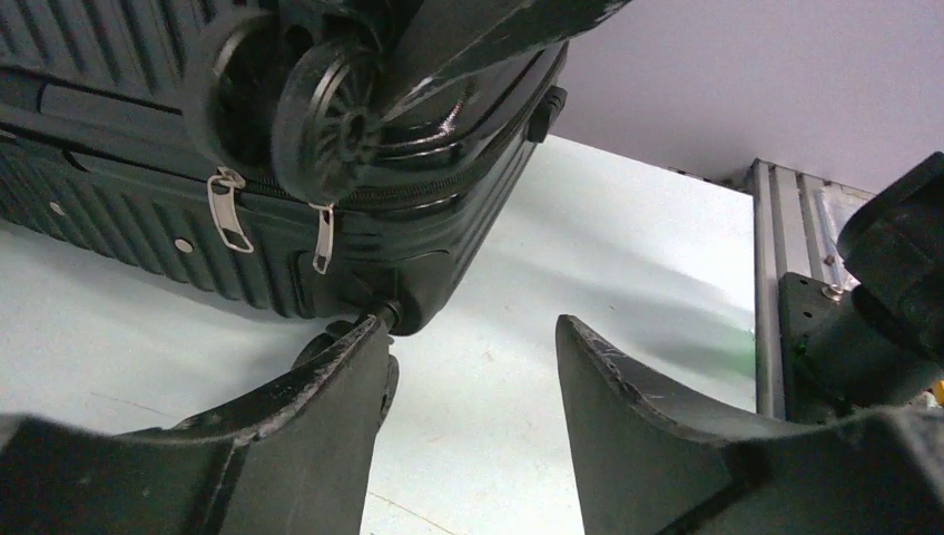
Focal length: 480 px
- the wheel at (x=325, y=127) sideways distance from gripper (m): 0.040 to the left
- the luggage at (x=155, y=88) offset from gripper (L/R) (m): 0.135 to the left
